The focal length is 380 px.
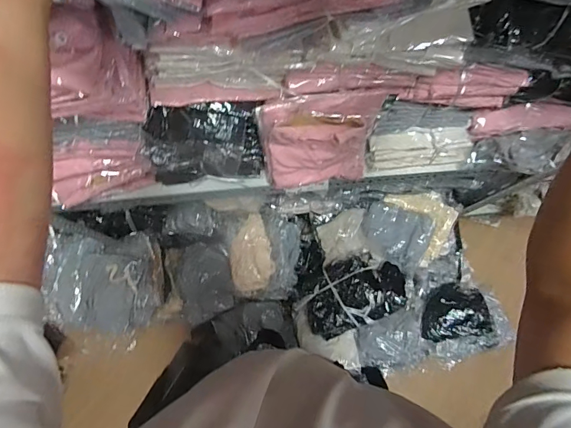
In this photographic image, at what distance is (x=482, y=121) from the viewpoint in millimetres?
843

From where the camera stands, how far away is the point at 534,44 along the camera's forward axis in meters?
0.599

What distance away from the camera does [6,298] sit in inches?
6.20

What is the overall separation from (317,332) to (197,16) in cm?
98.6

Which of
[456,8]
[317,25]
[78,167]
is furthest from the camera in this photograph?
[78,167]

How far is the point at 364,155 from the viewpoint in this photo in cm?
86.3

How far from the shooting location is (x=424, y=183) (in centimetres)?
119.0

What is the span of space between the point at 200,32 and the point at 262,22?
4.01 inches

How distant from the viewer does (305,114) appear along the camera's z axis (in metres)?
0.667

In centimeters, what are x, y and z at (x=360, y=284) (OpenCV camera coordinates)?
(23.7, 22.4, 121.1)

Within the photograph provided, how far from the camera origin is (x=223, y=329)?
1299 mm

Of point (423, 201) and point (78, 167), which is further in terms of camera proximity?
point (423, 201)

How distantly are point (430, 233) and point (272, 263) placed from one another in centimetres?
50.8

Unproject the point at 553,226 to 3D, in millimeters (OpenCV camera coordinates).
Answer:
(205, 9, 292)

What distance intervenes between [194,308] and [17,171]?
3.942 feet

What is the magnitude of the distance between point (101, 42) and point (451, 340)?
47.78 inches

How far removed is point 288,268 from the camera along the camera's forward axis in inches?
48.14

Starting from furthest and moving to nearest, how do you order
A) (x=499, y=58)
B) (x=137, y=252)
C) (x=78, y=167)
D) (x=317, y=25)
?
(x=137, y=252) → (x=78, y=167) → (x=499, y=58) → (x=317, y=25)

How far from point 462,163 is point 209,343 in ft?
3.470

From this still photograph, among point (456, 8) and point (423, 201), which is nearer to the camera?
point (456, 8)

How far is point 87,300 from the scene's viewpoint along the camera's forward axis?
3.853ft

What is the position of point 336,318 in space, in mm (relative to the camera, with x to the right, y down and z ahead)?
(164, 334, 1225)
